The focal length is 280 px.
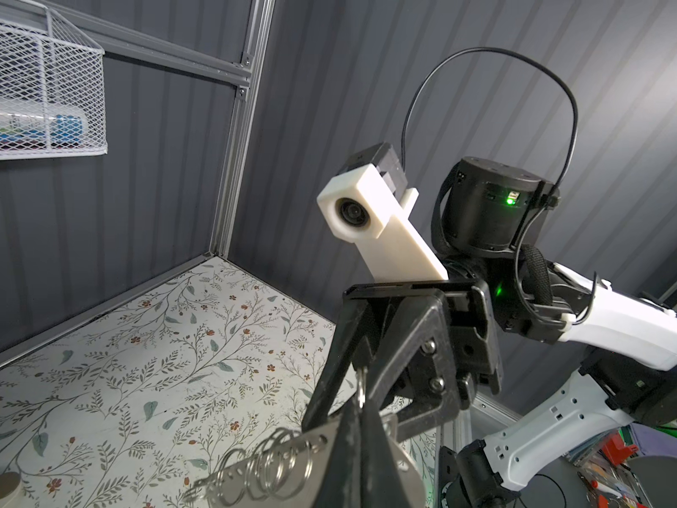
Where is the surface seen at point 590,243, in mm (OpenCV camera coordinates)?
(524, -20, 555)

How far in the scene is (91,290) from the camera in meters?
0.59

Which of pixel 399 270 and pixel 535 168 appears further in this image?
pixel 535 168

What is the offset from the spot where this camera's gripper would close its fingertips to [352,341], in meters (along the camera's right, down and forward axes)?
(0.003, -0.003, 0.074)

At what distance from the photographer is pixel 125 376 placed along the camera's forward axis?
510mm

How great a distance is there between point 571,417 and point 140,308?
0.78 metres

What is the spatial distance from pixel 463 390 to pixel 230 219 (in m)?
0.80

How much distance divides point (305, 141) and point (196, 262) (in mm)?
432

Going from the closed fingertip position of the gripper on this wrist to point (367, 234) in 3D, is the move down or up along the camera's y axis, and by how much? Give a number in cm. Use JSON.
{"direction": "up", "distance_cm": 6.1}

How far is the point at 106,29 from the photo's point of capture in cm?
40.9

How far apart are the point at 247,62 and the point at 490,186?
666 mm

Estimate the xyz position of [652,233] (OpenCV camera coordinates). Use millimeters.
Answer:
(616, -37, 513)

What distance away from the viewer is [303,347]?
27.18 inches

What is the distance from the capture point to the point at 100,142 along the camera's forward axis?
36.4cm

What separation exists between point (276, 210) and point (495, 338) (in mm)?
695

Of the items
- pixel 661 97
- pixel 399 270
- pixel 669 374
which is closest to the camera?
pixel 399 270

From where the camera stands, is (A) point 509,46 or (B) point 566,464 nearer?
(A) point 509,46

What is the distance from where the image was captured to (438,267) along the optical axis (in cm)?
17.2

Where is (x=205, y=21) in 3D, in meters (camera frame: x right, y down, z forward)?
(-0.242, -0.399, 0.542)

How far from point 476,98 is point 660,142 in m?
0.33

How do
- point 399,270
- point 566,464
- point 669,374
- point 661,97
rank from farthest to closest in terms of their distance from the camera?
point 566,464 → point 661,97 → point 669,374 → point 399,270

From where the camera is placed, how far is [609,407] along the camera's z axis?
1.102ft

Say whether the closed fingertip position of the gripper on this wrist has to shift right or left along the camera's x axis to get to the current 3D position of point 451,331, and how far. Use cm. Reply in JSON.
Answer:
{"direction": "right", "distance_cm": 6.3}

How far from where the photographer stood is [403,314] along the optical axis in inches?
6.07

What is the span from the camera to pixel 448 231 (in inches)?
8.70

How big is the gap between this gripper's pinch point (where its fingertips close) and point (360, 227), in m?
0.09

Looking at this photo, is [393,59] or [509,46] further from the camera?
[393,59]
